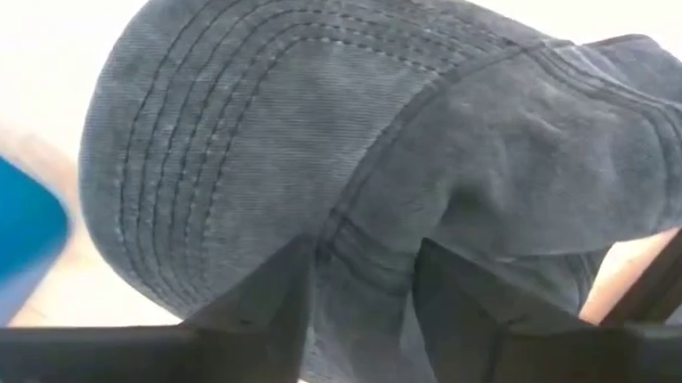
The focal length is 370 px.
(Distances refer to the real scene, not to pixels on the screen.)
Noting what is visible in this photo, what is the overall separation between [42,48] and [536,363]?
18.5 cm

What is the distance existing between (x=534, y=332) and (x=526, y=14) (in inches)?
6.08

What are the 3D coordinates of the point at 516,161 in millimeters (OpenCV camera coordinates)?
(54, -9, 116)

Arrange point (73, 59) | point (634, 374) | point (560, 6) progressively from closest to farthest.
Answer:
point (634, 374)
point (73, 59)
point (560, 6)

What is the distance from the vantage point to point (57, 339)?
3.3 centimetres

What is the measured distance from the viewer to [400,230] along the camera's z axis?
0.112m

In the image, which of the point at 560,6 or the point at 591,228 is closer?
the point at 591,228

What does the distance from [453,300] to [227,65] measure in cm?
8.9

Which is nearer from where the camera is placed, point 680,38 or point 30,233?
point 30,233

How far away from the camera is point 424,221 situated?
11.3cm

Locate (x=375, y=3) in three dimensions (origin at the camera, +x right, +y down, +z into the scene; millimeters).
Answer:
(11, -59, 115)

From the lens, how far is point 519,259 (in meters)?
0.127

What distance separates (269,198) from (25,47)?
11.7 cm

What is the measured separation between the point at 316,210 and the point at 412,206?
29 mm

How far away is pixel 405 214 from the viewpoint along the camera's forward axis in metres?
0.111

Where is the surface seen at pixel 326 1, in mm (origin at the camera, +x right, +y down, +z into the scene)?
(-4, -58, 112)

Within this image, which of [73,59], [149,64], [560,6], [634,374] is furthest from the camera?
[560,6]

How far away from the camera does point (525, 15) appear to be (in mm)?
163

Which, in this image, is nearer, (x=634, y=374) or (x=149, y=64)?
(x=634, y=374)

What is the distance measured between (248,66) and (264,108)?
0.53 inches

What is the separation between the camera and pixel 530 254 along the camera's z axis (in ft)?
0.419

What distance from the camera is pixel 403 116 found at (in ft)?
0.370

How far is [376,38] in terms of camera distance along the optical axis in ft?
0.373
